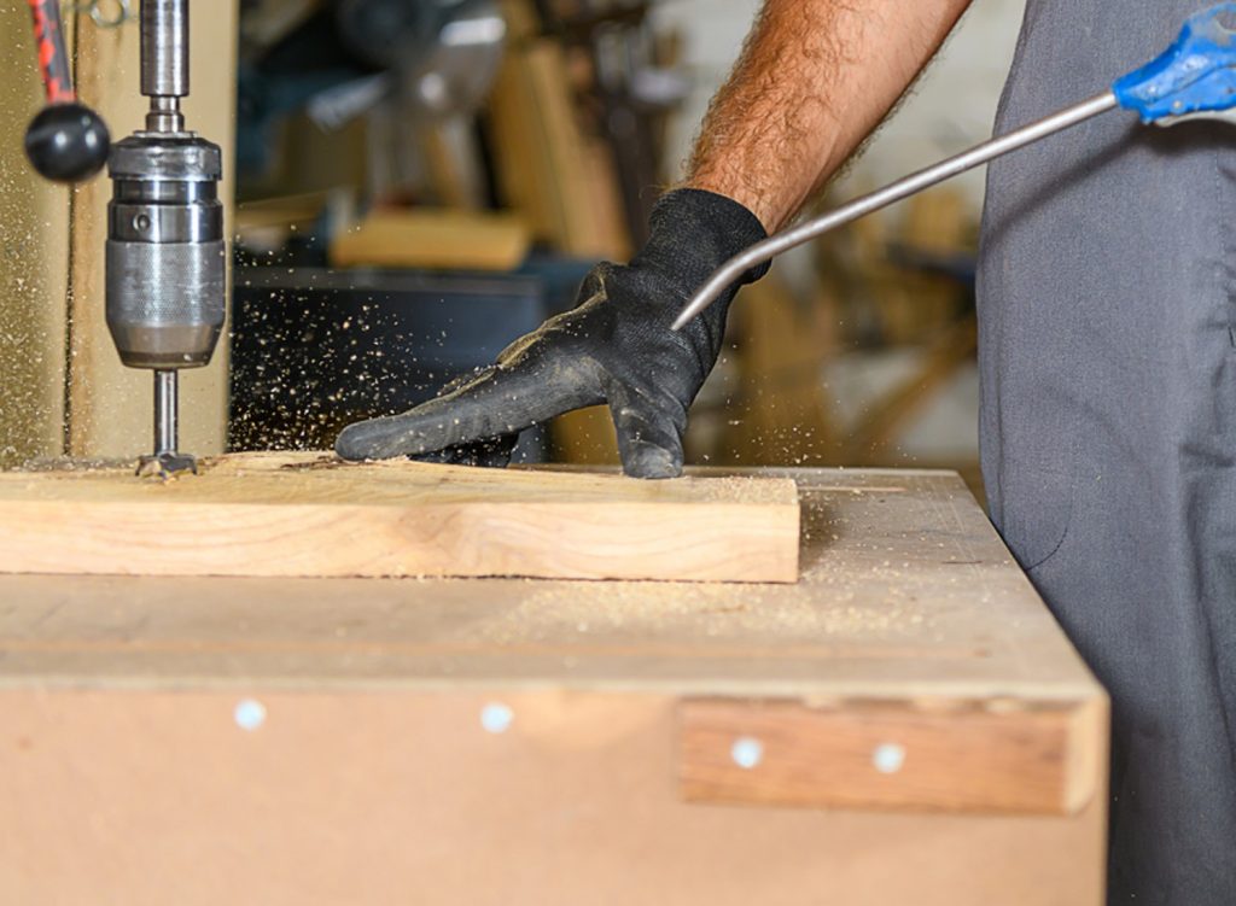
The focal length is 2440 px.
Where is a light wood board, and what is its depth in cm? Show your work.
Pixel: (433, 241)
Edge pixels: (330, 244), (530, 239)
Span in the image = sqrt((530 - 330)^2 + (244 - 239)^2) = 200 px
Physical span: about 17.7 cm
Depth = focal length * physical span / span in the image = 2440 * 17.7 / 200 = 215.9 cm
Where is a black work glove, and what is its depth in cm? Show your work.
Pixel: (595, 356)
Edge pixels: (343, 456), (765, 234)
Span in the image = sqrt((765 - 343)^2 + (456 - 234)^2) = 477 px
Physical span: about 20.9 cm
Depth = focal length * physical span / span in the image = 2440 * 20.9 / 477 = 106.9 cm
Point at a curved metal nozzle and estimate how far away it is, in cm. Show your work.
Pixel: (886, 199)
Edge pixels: (675, 321), (1113, 95)
Span in the image = sqrt((1113 - 675)^2 + (321 - 95)^2) = 493 px
Physical span: about 20.2 cm
Depth = focal length * physical span / span in the image = 2440 * 20.2 / 493 = 100.0 cm
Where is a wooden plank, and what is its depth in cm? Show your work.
Pixel: (893, 755)
Edge pixels: (678, 752), (1090, 759)
Span in the image = sqrt((1090 - 678)^2 + (759 - 752)^2) = 412 px
Physical span: about 13.7 cm
Depth = focal length * physical span / span in the image = 2440 * 13.7 / 412 = 81.1 cm
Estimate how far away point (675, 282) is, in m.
1.095
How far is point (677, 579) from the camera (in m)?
0.965
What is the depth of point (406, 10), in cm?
224.5
